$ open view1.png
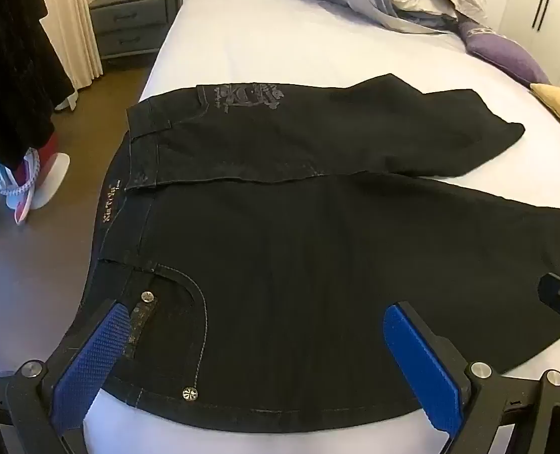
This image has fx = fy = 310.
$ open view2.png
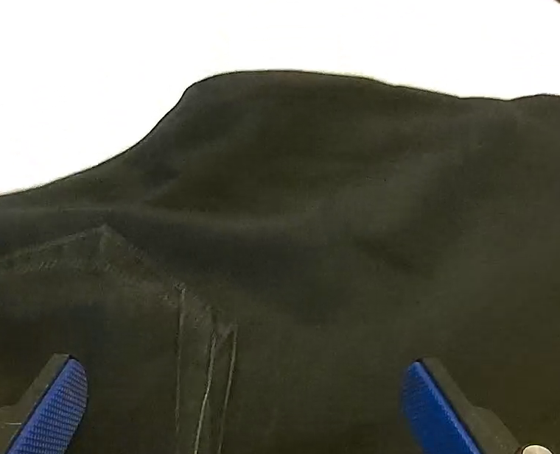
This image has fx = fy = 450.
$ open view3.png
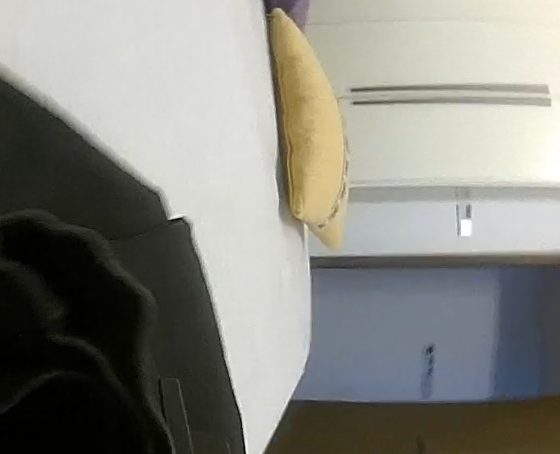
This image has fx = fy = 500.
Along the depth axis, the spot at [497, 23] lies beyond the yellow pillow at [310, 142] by 1744 mm.
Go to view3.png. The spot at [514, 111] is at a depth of 2781 mm.
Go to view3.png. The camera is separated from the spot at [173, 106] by 386 mm.
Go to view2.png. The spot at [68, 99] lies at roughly 291 mm from the camera.
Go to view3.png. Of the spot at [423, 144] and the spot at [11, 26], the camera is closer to the spot at [11, 26].
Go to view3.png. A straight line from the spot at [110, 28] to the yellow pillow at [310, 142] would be 714 mm long.
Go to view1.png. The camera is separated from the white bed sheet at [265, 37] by 659 mm.
